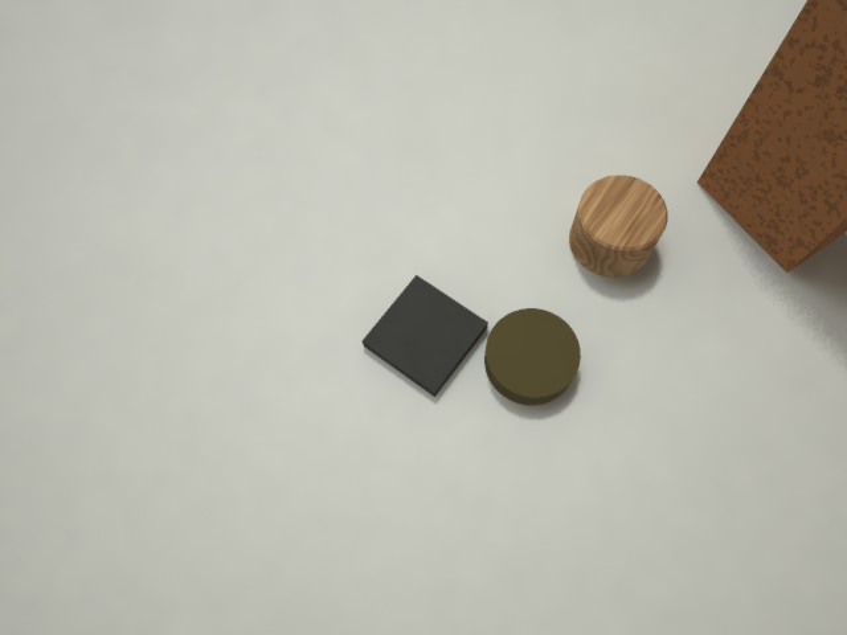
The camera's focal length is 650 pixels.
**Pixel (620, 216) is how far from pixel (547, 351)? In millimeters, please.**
79

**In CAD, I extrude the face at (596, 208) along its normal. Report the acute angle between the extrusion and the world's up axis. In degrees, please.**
0

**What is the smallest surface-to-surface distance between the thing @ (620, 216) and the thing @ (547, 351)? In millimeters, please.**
39

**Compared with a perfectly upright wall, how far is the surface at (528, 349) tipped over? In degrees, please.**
90

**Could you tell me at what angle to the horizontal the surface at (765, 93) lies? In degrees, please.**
90

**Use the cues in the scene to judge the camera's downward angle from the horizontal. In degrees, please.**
68

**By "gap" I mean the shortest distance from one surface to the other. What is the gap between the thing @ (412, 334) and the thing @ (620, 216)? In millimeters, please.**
64

